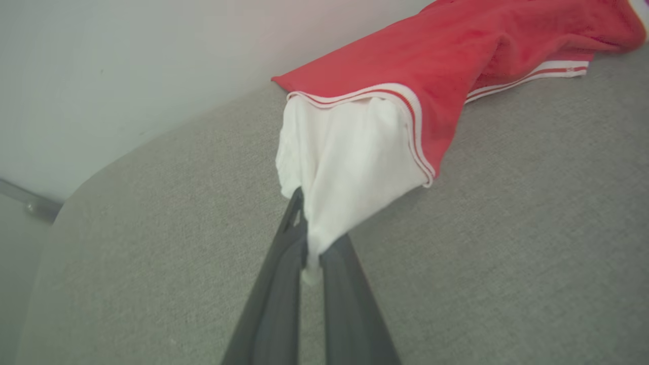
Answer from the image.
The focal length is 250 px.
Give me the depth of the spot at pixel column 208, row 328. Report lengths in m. From the viewpoint of this photo, the spot at pixel column 208, row 328 is 0.177 m away.
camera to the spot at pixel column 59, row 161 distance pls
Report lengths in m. The camera sees the spot at pixel column 59, row 161 at a depth of 0.509 m.
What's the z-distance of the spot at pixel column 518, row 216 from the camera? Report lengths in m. From where the picture was taken, the spot at pixel column 518, row 216 is about 0.171 m away.
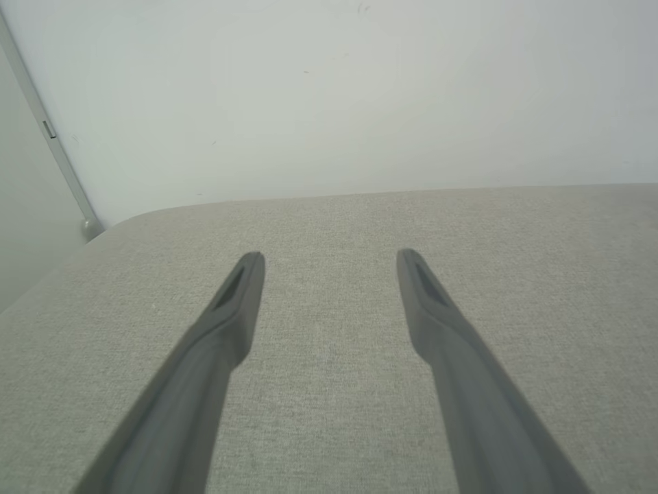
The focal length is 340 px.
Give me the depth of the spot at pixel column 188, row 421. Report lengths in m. From the viewpoint of this photo, the spot at pixel column 188, row 421 is 0.065 m away.
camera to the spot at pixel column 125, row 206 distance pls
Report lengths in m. The camera sees the spot at pixel column 125, row 206 at a depth of 0.821 m.
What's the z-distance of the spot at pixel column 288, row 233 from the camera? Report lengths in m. From where the picture was taken, the spot at pixel column 288, row 233 is about 0.407 m away.
